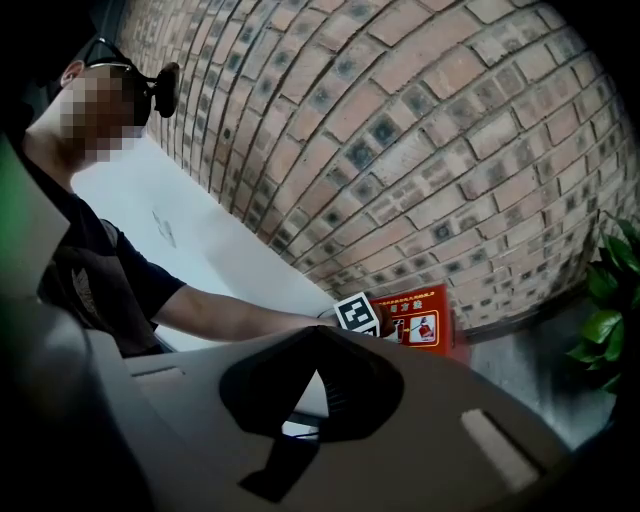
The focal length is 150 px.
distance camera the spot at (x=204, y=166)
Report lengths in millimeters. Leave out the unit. 403
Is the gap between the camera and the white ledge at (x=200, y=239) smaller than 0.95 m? yes
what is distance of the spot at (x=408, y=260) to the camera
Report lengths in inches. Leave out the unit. 14.6
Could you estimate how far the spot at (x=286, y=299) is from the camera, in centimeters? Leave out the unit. 52.7
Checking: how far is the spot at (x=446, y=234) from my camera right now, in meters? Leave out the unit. 0.284
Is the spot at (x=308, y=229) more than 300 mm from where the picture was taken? yes
